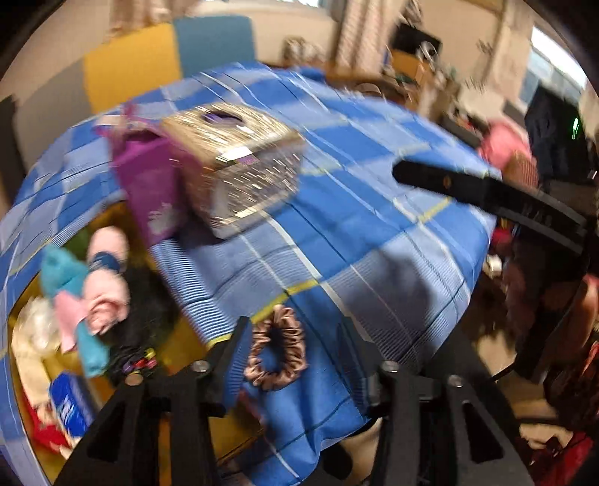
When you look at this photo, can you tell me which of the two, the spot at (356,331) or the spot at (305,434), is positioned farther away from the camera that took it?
The farther one is the spot at (305,434).
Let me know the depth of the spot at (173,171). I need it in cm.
19.3 cm from the camera.
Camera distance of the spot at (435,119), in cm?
The depth is 206.0 cm.
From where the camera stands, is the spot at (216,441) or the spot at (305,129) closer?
The spot at (216,441) is closest.
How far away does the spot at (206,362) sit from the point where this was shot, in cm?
Roughly 7.7 cm.
